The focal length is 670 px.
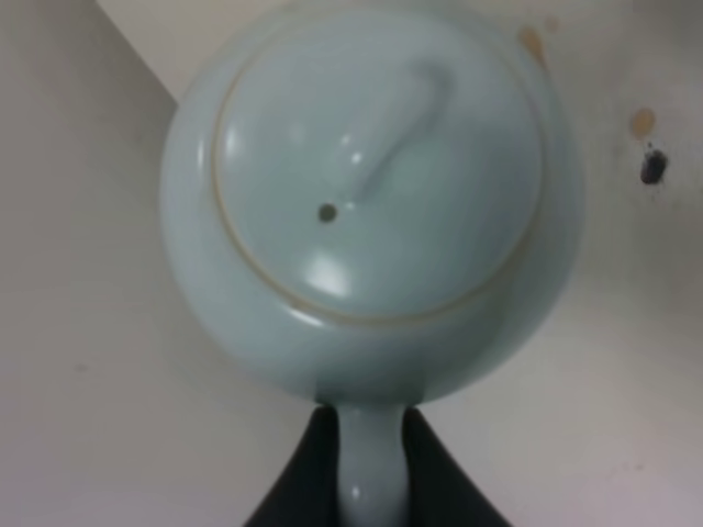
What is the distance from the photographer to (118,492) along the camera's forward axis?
33.7 cm

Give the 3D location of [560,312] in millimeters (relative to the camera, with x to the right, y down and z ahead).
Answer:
(76, 19, 245)

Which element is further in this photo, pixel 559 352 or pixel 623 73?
pixel 559 352

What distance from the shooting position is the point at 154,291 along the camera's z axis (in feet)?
1.198

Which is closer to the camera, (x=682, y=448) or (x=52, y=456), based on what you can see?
(x=682, y=448)

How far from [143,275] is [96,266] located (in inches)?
0.95

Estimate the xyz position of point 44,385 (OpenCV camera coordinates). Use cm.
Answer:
(-15.3, 6.3, 33.7)

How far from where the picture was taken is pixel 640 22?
16.7 centimetres

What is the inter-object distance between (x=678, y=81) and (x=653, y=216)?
0.138 feet

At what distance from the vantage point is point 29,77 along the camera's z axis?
369 millimetres

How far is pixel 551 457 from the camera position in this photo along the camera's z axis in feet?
0.975

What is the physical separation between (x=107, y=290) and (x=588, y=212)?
254 mm

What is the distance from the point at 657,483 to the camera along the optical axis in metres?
0.258

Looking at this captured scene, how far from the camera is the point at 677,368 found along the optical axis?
0.221 metres

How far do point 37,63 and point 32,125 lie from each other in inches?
1.40

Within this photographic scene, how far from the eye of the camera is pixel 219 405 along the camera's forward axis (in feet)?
1.188

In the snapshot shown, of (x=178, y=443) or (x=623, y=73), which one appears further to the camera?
(x=178, y=443)
